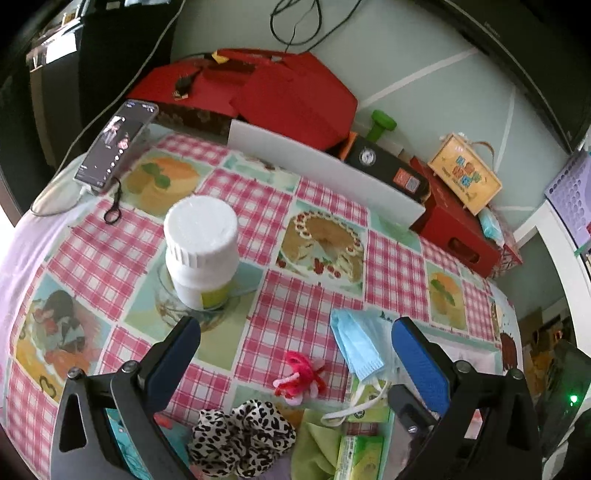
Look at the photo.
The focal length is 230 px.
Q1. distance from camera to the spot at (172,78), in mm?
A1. 338 mm.

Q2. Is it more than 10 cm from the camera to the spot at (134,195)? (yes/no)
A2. Yes.

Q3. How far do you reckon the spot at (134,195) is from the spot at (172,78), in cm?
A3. 34.3 cm.

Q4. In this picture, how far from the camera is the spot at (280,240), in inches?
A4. 10.9 in.

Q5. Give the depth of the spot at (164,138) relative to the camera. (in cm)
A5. 30.5 cm.

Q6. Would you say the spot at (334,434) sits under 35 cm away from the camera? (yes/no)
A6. Yes.

